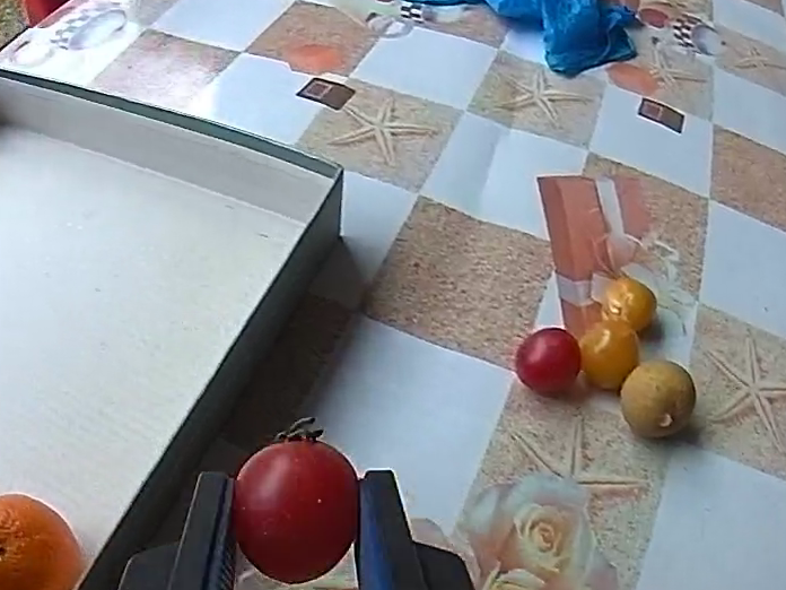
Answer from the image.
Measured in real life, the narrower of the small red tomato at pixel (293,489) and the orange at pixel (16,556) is the small red tomato.
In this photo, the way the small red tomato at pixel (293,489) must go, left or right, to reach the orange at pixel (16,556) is left.
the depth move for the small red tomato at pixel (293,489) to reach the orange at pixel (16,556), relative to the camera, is farther
